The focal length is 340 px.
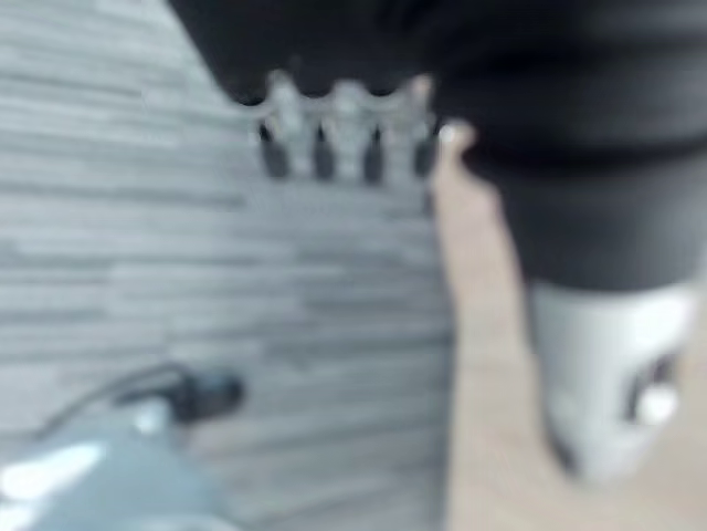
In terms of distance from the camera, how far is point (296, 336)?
1.824ft

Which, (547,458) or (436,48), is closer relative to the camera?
(436,48)

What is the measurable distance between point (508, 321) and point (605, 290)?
527 mm

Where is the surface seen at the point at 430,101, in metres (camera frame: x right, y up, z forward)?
(0.017, 0.044, 0.083)

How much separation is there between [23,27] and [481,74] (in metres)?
0.813

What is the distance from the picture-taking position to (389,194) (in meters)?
0.688

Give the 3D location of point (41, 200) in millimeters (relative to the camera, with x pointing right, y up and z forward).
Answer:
(-449, 119, 484)

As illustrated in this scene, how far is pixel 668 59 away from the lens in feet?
0.159

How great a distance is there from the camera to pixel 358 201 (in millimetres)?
658

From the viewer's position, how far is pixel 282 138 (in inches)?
4.99

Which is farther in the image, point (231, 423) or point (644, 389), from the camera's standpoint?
point (231, 423)

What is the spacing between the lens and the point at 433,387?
2.034 feet

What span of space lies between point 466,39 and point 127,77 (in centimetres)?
71.3

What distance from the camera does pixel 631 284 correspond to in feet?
0.234

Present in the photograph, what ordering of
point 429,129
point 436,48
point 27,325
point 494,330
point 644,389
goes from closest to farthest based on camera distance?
point 436,48 → point 644,389 → point 429,129 → point 27,325 → point 494,330

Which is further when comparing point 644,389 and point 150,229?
point 150,229

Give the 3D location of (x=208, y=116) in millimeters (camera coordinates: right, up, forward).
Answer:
(-263, 291, 597)

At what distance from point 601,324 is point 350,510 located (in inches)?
22.60

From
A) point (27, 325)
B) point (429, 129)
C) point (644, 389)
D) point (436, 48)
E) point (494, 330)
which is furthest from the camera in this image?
point (494, 330)

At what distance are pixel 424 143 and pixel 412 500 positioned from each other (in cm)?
60.6

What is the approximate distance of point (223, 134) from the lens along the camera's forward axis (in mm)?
599

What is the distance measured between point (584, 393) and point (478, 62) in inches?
3.38

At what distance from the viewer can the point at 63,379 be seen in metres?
0.440
